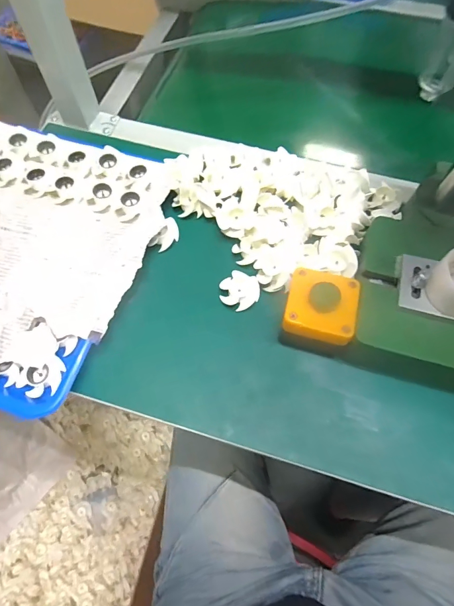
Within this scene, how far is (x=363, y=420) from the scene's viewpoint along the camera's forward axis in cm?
38.3

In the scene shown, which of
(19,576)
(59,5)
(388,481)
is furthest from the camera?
(19,576)

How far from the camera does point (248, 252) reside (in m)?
0.448

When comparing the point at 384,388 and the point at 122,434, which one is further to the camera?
the point at 122,434

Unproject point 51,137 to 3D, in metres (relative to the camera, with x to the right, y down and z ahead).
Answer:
(-0.225, -0.212, 0.482)

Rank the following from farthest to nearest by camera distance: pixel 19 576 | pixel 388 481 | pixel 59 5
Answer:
1. pixel 19 576
2. pixel 59 5
3. pixel 388 481

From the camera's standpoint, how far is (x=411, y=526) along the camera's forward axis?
51.8cm

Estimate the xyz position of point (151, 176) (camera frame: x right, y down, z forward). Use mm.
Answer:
(-93, -156, 464)

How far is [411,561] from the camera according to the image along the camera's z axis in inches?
18.76

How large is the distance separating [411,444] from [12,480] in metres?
0.805

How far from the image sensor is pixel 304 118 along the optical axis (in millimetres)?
906

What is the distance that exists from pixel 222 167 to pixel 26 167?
247 mm

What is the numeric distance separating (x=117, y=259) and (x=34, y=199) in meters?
0.144

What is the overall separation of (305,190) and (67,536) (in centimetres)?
87.3

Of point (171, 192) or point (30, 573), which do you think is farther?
point (30, 573)

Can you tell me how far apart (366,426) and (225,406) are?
146 mm

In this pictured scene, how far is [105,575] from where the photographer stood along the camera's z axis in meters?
0.770

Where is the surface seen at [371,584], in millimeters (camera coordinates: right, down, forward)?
(178, 347, 460)

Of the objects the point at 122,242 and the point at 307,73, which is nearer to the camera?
the point at 122,242

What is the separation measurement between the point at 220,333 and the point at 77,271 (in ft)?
0.570

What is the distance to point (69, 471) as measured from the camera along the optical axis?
34.02 inches

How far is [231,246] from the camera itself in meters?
0.459

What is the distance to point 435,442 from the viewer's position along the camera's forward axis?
1.243 feet
